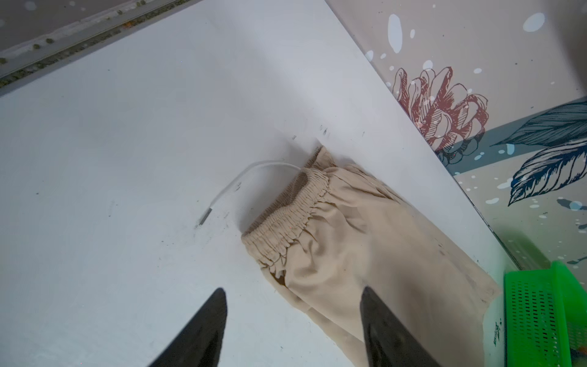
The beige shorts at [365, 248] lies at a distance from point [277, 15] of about 360 millimeters.
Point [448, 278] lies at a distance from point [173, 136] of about 489 millimeters.
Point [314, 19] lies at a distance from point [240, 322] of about 451 millimeters.
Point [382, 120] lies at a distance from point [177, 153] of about 370 millimeters.
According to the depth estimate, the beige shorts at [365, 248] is 285 millimeters from the camera.
